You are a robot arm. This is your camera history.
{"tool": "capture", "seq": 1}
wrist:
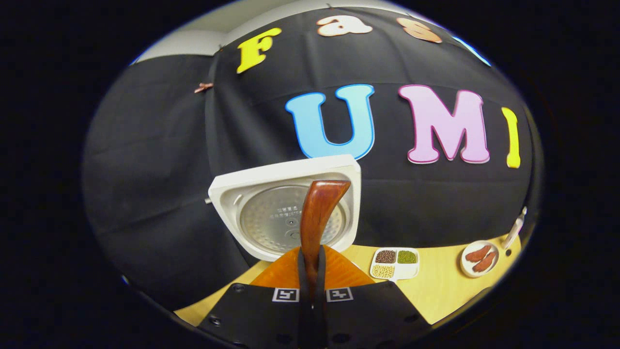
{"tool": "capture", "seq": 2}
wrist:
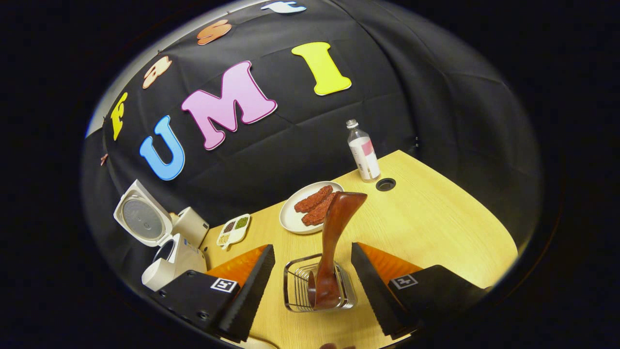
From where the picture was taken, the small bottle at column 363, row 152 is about 362 mm away.
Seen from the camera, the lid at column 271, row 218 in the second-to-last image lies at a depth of 239 mm.
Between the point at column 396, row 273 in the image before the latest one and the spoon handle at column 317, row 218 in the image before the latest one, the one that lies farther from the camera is the point at column 396, row 273 in the image before the latest one.
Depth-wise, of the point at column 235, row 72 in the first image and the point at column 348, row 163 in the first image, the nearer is the point at column 348, row 163 in the first image.
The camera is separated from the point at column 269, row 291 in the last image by 228 mm.
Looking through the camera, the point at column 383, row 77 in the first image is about 371 mm away.
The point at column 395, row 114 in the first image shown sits 407 mm from the camera.
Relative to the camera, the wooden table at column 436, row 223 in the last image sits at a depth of 197 mm.
